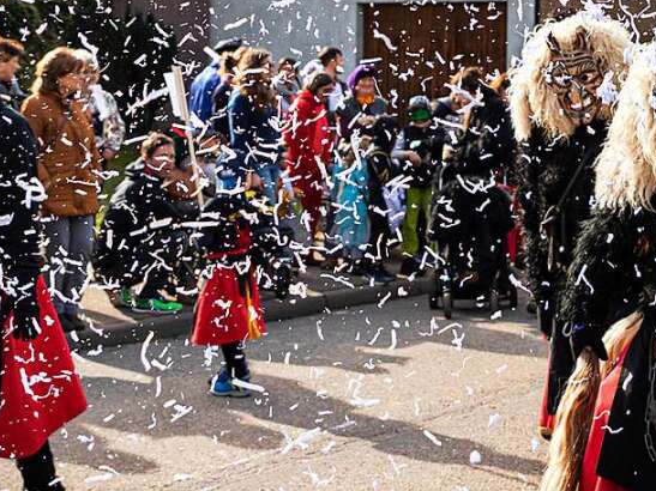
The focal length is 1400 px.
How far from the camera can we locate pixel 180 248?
10854mm

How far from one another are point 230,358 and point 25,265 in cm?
296

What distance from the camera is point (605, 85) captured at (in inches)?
239

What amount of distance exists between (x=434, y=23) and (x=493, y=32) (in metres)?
1.03

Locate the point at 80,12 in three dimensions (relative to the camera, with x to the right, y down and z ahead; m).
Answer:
(-4.11, -3.88, 23.09)

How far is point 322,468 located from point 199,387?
2041 mm

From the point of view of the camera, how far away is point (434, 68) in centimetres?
2450

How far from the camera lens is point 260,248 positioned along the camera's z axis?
831 cm

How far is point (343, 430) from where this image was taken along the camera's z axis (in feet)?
23.5

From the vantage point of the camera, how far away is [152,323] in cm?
1012

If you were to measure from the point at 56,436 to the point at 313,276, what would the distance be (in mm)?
6048

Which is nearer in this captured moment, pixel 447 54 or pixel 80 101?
pixel 80 101

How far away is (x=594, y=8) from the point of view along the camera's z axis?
20.4 ft

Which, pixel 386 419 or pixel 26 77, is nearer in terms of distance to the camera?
pixel 386 419

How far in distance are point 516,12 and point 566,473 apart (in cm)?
1929

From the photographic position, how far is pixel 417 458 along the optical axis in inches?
259

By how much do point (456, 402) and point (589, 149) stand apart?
2169 millimetres

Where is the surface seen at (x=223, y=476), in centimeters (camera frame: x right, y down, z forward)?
(-47, 104, 627)

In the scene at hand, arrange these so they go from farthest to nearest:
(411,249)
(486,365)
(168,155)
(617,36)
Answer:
(411,249), (168,155), (486,365), (617,36)

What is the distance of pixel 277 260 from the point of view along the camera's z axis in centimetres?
1153

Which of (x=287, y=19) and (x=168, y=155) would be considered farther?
(x=287, y=19)

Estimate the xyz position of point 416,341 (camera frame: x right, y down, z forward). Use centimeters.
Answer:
(63, 69, 1001)

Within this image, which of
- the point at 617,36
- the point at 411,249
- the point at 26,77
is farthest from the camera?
the point at 26,77
